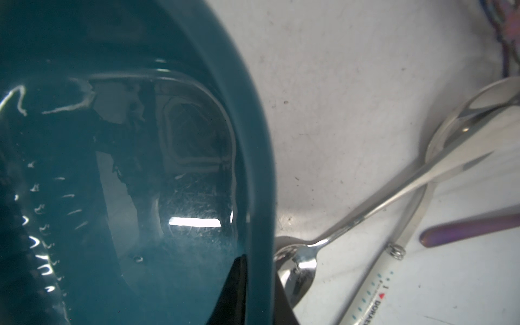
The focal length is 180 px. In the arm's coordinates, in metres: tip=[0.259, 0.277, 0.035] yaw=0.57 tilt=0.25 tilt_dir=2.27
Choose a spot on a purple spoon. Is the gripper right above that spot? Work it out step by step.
Purple spoon: pixel (445, 234)
Where the gripper would land: (254, 240)
Gap right in the picture ~ 0.111 m
Gap up in the picture ~ 0.010 m
Picture right, in the arm's axes = (cos(yaw), sin(yaw)) = (cos(0.57), sin(0.57)) = (0.842, 0.540)
Picture up, in the arm's axes = (-sin(yaw), cos(yaw)) = (-0.540, 0.842)
Move = gap right * picture right + gap up * picture up = 0.111 * (0.842, 0.540) + 0.010 * (-0.540, 0.842) = (0.088, 0.068) m
Goal = tip + move = (0.259, 0.277) + (0.088, 0.068) = (0.347, 0.345) m
Distance to move = sqrt(0.088**2 + 0.068**2) = 0.111 m
Lined up (within 0.02 m)? 0.111 >= 0.02, so no
